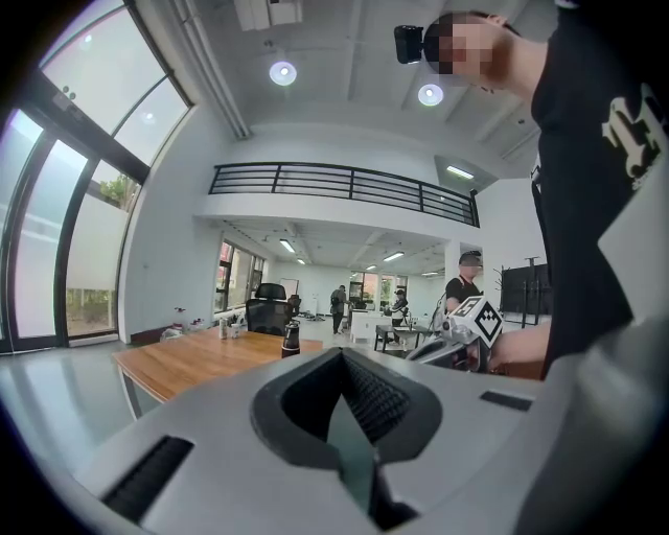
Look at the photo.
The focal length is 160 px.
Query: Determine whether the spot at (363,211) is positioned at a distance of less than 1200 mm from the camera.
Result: no
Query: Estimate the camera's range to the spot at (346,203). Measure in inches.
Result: Roughly 106.4 in from the viewpoint.
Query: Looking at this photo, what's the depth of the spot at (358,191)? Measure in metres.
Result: The camera is 2.939 m from the spot at (358,191).
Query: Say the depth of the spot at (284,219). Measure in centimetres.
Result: The spot at (284,219) sits about 273.8 cm away.
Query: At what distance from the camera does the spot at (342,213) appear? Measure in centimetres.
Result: Maybe 267.9 cm.
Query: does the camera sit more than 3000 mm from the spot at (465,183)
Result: yes
